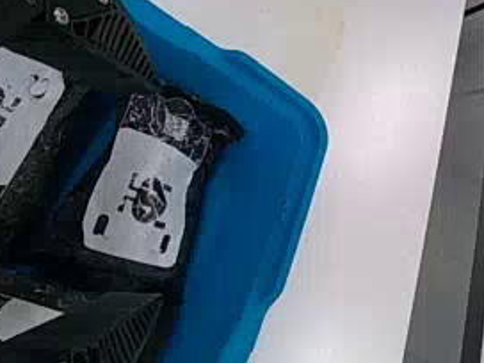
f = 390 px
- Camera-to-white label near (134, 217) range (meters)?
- 0.203 meters
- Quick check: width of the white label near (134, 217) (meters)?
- 0.049 meters
